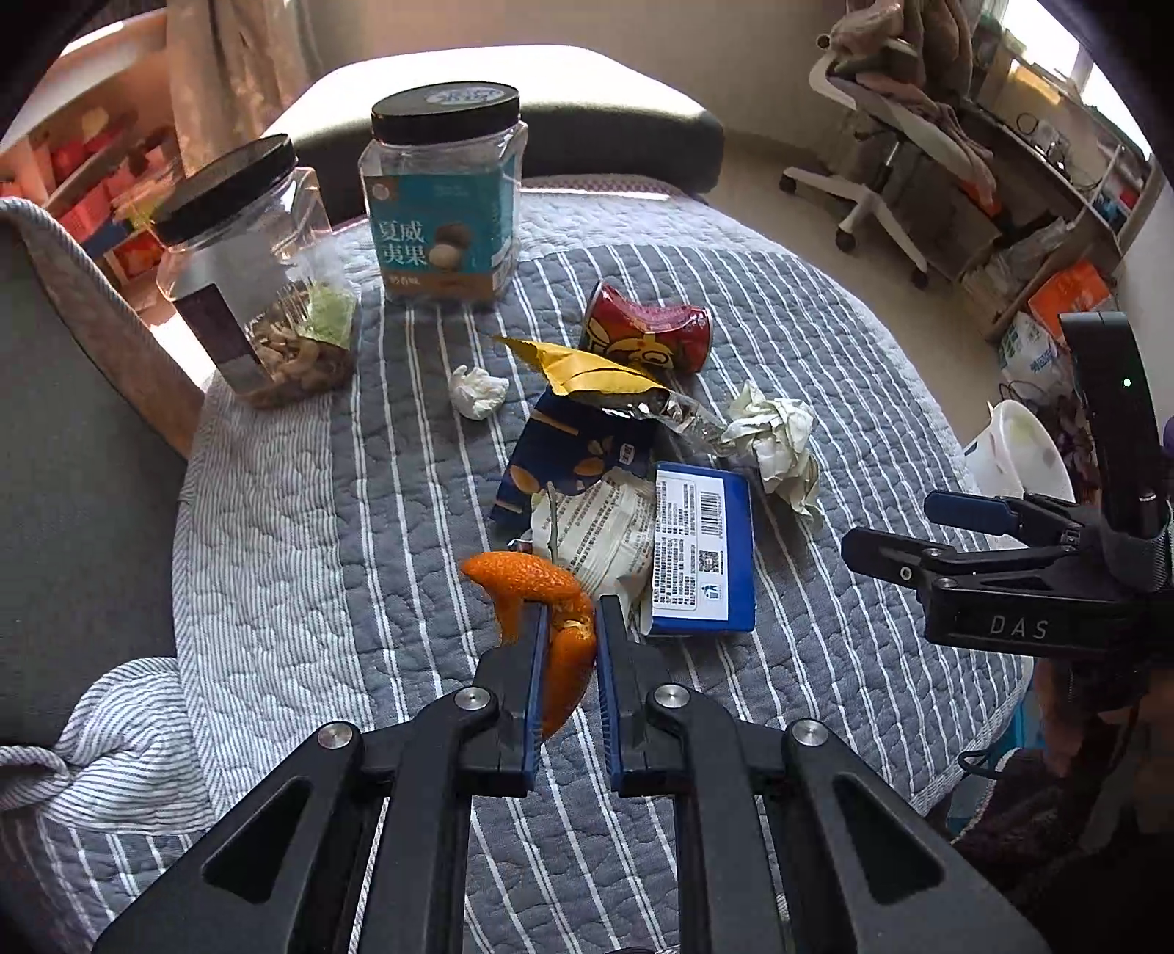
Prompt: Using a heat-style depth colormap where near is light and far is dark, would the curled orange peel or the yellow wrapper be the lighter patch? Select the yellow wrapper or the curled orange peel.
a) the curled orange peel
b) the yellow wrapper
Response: a) the curled orange peel

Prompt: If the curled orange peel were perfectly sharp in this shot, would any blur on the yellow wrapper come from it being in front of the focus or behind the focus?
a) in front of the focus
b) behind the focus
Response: b) behind the focus

